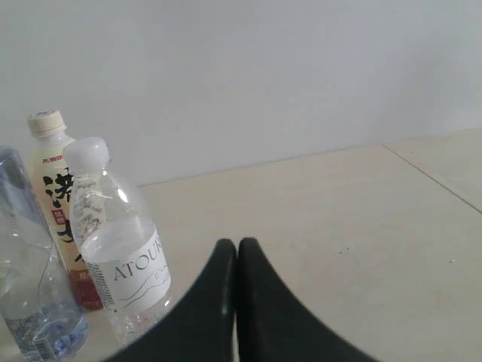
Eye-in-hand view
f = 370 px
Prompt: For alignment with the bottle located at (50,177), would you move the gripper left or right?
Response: left

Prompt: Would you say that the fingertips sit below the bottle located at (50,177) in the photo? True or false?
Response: True.

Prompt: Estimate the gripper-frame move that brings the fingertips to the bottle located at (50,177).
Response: 17.0 cm left, 5.8 cm down and 21.8 cm forward.

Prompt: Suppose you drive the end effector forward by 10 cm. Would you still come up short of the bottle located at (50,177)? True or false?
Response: True.

